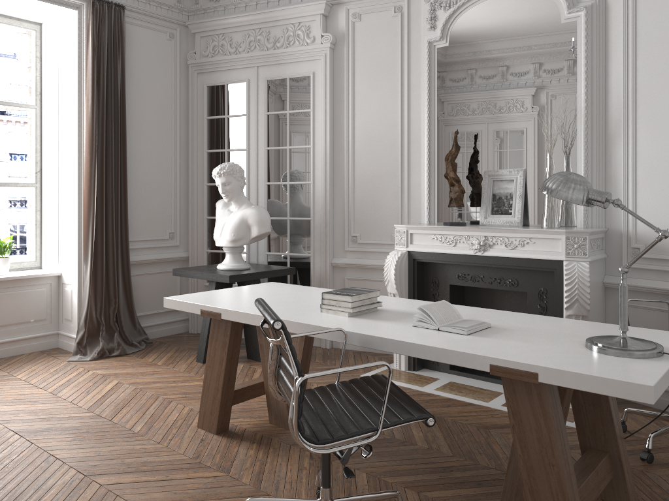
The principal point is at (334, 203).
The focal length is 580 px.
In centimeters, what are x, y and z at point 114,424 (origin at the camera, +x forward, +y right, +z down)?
(343, -130, 131)

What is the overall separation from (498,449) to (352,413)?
135 centimetres

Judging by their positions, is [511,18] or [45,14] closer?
[511,18]

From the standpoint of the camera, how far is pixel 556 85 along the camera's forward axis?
4164 millimetres

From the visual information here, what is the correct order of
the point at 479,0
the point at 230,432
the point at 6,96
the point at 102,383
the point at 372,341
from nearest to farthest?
the point at 372,341 → the point at 230,432 → the point at 102,383 → the point at 479,0 → the point at 6,96

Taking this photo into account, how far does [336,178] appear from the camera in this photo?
17.3 ft

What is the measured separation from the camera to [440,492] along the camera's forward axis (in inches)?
103

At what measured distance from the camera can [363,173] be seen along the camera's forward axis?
5158mm

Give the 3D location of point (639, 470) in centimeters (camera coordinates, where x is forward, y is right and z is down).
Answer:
(284, 150, 131)

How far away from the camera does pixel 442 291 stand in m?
4.47

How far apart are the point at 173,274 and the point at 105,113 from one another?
62.2 inches

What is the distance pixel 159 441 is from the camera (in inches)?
125

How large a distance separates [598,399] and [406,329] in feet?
2.98

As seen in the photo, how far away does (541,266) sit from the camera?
12.6ft

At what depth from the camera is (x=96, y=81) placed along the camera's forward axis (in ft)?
16.5

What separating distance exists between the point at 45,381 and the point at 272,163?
259cm

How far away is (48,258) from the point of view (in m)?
5.40

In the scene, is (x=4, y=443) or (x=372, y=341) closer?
(x=372, y=341)

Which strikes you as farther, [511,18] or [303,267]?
[303,267]

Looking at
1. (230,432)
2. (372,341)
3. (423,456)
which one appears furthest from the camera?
(230,432)

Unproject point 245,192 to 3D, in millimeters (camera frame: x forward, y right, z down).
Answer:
(5598, -858, -106)

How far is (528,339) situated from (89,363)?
3732 millimetres

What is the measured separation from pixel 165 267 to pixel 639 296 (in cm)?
417
